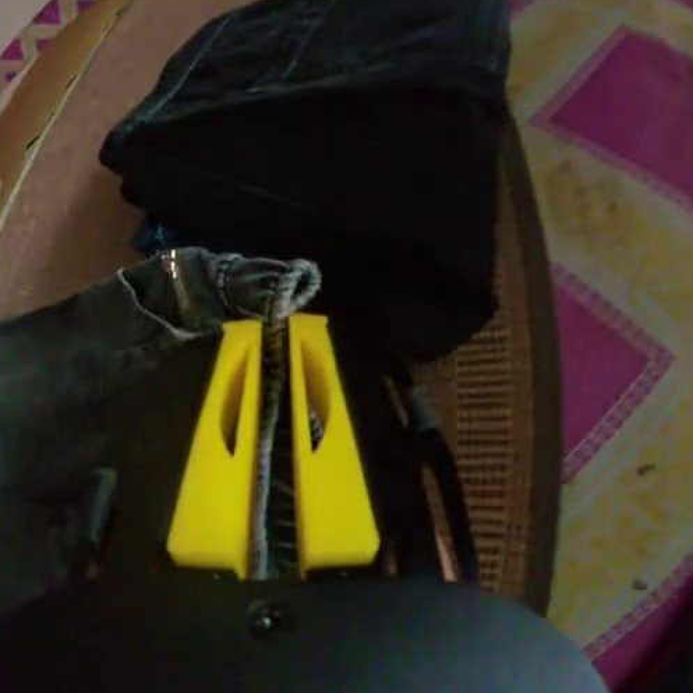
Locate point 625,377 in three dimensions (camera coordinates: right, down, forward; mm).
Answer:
(271, 33, 337)

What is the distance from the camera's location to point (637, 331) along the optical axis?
0.340 meters

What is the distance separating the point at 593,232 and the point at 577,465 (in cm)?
23.6

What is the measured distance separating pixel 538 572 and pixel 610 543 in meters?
0.072

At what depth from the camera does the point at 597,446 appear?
332 mm

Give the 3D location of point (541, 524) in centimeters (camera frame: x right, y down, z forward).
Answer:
(18.6, 16.5, 33.2)

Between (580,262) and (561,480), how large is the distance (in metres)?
0.215

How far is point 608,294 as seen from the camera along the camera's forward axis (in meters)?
0.359

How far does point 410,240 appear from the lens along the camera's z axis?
33.3 cm

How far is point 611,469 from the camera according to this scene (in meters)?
0.322

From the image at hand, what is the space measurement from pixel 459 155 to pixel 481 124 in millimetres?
43

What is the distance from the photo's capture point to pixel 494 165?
1.087ft

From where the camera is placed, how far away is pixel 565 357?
363 millimetres

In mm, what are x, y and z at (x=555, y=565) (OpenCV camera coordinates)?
(201, 203, 318)

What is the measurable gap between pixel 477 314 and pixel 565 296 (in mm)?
108

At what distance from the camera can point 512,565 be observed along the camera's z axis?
326mm

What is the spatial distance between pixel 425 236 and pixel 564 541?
12.07 inches

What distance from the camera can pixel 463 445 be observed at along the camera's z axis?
1.215 feet
